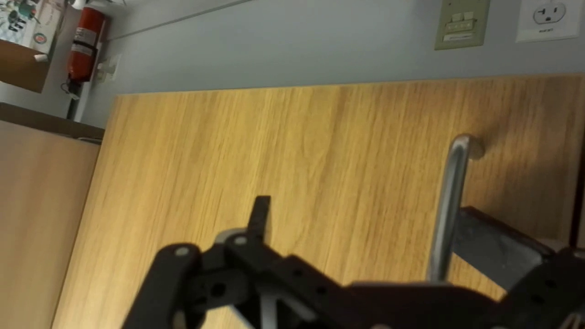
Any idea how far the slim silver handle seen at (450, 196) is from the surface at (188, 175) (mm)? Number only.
224
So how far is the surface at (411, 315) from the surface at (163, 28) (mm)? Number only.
1390
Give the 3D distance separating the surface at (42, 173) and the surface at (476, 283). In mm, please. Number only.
464
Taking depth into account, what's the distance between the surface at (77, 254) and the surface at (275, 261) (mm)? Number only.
416
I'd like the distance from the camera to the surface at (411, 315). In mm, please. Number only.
84
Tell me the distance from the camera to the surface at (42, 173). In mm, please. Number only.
404
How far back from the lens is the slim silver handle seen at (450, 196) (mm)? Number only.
156
